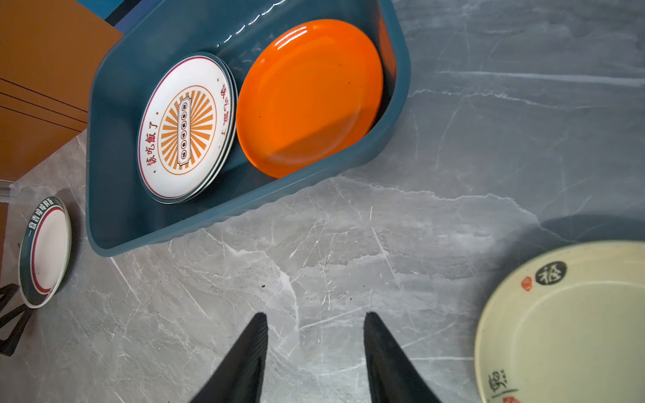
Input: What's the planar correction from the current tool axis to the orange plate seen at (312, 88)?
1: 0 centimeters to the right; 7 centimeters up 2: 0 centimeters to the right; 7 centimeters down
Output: 1
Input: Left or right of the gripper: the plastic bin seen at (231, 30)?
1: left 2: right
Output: 1
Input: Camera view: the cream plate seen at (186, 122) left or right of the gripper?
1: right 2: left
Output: 2
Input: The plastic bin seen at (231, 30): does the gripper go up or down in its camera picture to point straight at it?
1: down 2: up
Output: 2
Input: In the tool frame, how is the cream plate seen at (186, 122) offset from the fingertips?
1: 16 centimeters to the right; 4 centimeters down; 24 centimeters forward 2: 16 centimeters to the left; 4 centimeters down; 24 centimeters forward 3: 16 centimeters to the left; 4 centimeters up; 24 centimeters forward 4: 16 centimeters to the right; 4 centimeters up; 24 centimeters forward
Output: 3
